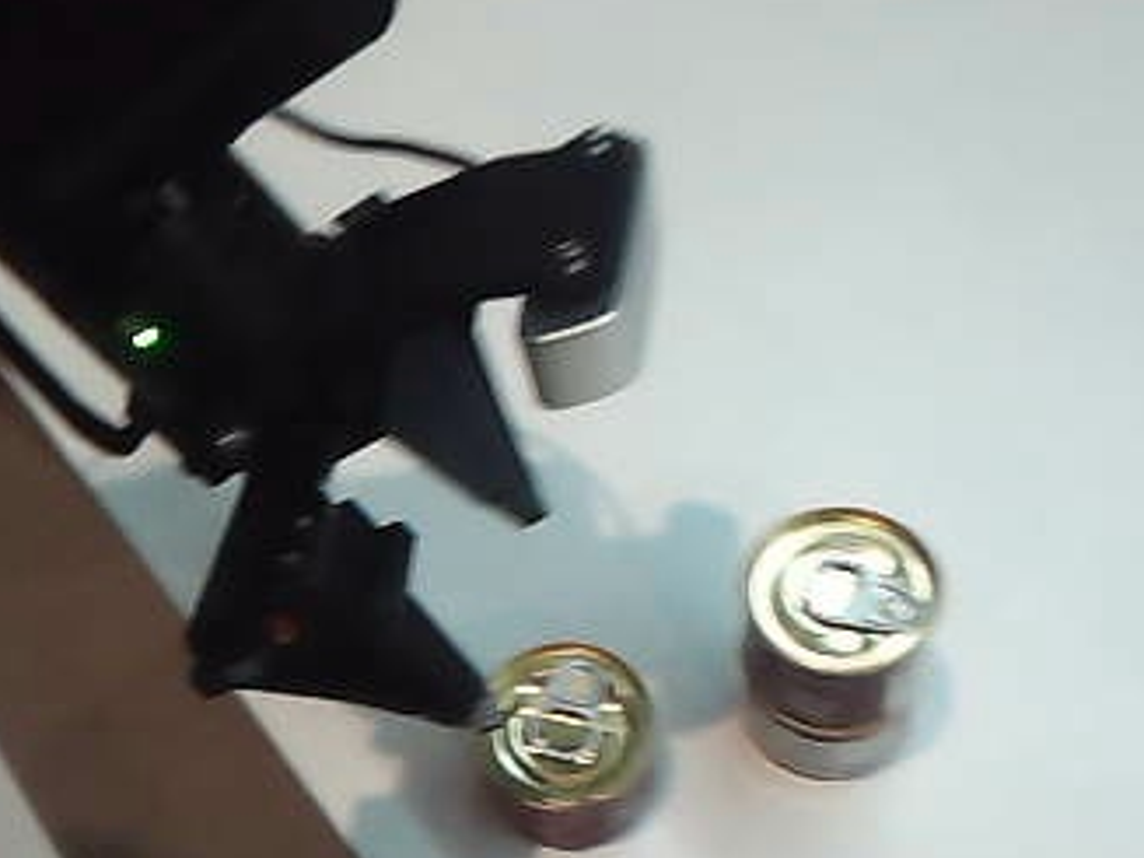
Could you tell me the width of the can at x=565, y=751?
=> Approximately 0.051 metres
